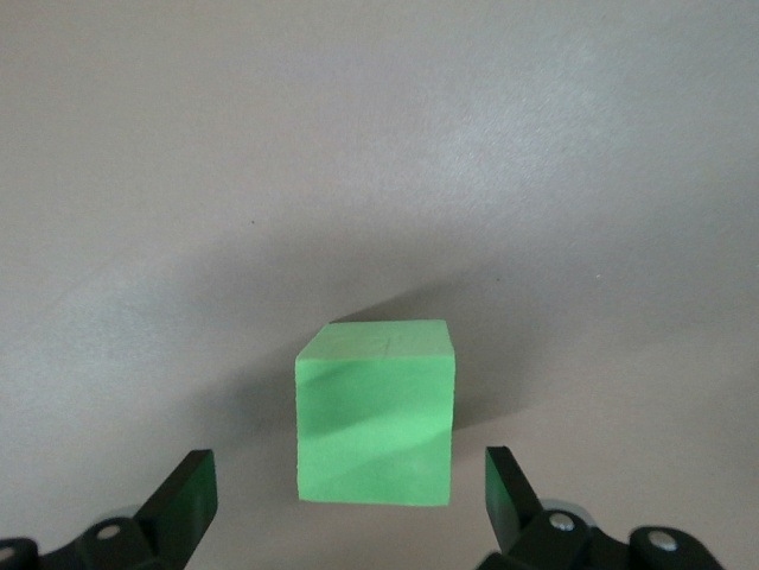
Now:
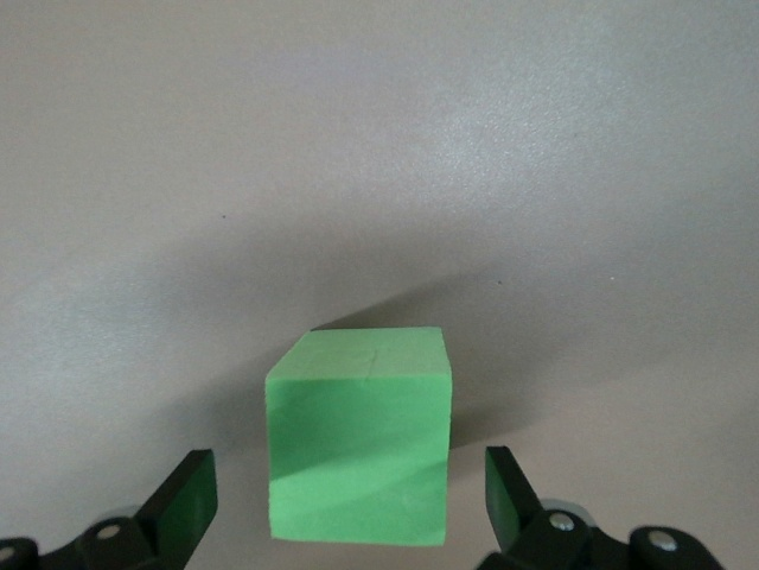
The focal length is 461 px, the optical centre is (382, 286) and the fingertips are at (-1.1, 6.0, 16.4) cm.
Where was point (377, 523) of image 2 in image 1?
[391, 486]
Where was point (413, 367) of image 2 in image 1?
[422, 351]
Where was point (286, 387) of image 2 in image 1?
[313, 367]
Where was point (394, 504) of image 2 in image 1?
[405, 469]
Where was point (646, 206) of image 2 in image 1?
[628, 211]
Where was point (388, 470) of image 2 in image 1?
[400, 440]
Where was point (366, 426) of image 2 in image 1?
[381, 400]
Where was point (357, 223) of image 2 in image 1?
[371, 228]
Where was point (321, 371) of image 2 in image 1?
[343, 354]
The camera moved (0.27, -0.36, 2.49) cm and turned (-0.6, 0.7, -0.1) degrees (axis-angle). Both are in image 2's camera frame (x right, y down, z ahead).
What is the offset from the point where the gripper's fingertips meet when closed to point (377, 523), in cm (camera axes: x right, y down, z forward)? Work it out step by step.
In image 1: (391, 486)
Lens distortion: small
Corrected for the turn = (391, 486) rotated by (0.6, -0.7, 0.1) degrees = (385, 480)
Parallax in y = 480 - 523 = -43 px
Pixels from centre = 480 - 286 = 194 px
Depth = (focal length * move down - pixels from centre * move ahead) / parallax = (461 * (-0.36) - 194 * 2.49) / (-43) = (-165.96 - 483.06) / (-43) = -649.02 / (-43) = 15.1 cm
Right of the camera = (x - centre x) * depth / focal length = (377 - 382) * 15.1 / 461 = -0.2 cm
Down from the camera = (y - centre y) * depth / focal length = (523 - 286) * 15.1 / 461 = 7.8 cm
From the fingertips = (right, down, depth) - fingertips = (-0.2, 7.8, 15.1) - (-1.1, 6.0, 16.4) = (0.9, 1.8, -1.3) cm
Would closing now pinch that exact spot? maybe
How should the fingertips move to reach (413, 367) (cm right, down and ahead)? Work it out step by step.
In image 1: (422, 351)
Lens distortion: small
Corrected for the turn = (422, 351) rotated by (0.6, -0.7, 0.1) degrees = (416, 346)
Parallax in y = 346 - 367 = -21 px
Pixels from centre = 346 - 286 = 60 px
Depth = (focal length * move down - pixels from centre * move ahead) / parallax = (461 * (-0.36) - 60 * 2.49) / (-21) = (-165.96 - 149.4) / (-21) = -315.36 / (-21) = 15.0 cm
Right of the camera = (x - centre x) * depth / focal length = (413 - 382) * 15.0 / 461 = 1.0 cm
Down from the camera = (y - centre y) * depth / focal length = (367 - 286) * 15.0 / 461 = 2.6 cm
From the fingertips = (right, down, depth) - fingertips = (1.0, 2.6, 15.0) - (-1.1, 6.0, 16.4) = (2.1, -3.4, -1.4) cm
Would closing now pinch that exact spot? no
